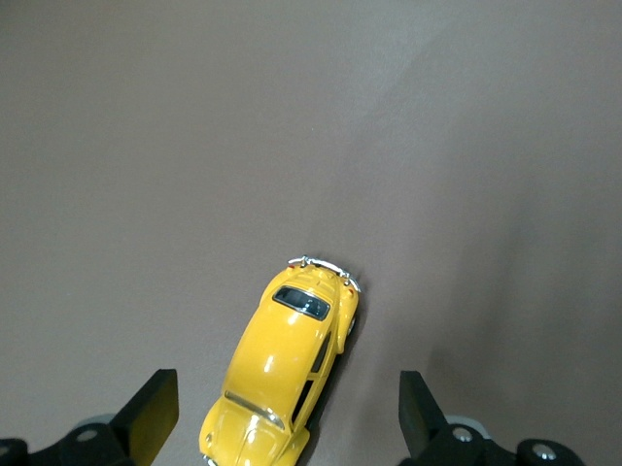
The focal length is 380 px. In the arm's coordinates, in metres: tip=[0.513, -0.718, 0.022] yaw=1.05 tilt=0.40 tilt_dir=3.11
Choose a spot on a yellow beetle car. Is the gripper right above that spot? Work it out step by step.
Yellow beetle car: at (301, 324)
Where the gripper would land: (290, 379)
Offset right in the picture ≈ 0.008 m
Offset up in the picture ≈ 0.023 m
Picture right, in the arm's axes = (cos(yaw), sin(yaw)) = (cos(1.05), sin(1.05)) = (0.498, 0.867)
Picture up, in the arm's axes = (-sin(yaw), cos(yaw)) = (-0.867, 0.498)
Move = offset right × picture right + offset up × picture up = 0.008 × (0.498, 0.867) + 0.023 × (-0.867, 0.498) = (-0.016, 0.018) m
Goal = tip + move = (0.513, -0.718) + (-0.016, 0.018) = (0.497, -0.700) m
Length of the move = √((-0.016)² + 0.018²) = 0.024 m
Lined up (within 0.02 m)? 0.024 ≥ 0.02, so no
